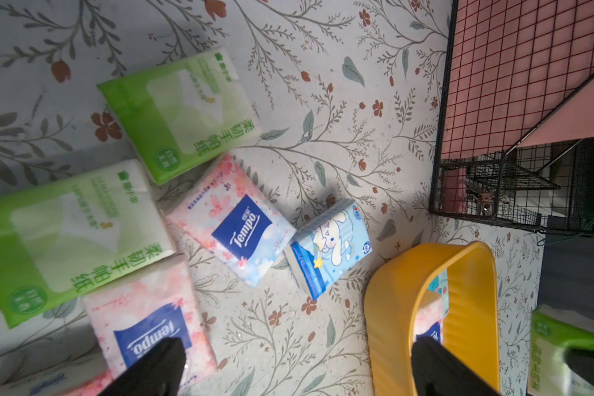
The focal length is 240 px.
Say left or right: where is the gripper relative to the pale blue packet @ <329, 245> in the picture? Return JSON. Answer: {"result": "left"}
in this photo, which way does the pale blue packet @ <329, 245> have to slide to end up at the green packet @ <56, 239>: right or left? Return JSON. Answer: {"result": "left"}
With the gripper held still, would the pink packet @ <145, 308> need to move right to line up with it? Return JSON. Answer: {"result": true}
Is the pink packet @ <145, 308> farther from the camera or closer to it than the pale blue packet @ <329, 245>? Return JSON. Answer: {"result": "closer"}
In the image, going from the pale blue packet @ <329, 245> to the pink packet @ <145, 308>, is the direction up or down? Return JSON. Answer: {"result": "down"}
Up or down: where is the pink packet @ <145, 308> in the image relative to the green packet @ <56, 239>? Return JSON. Answer: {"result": "down"}
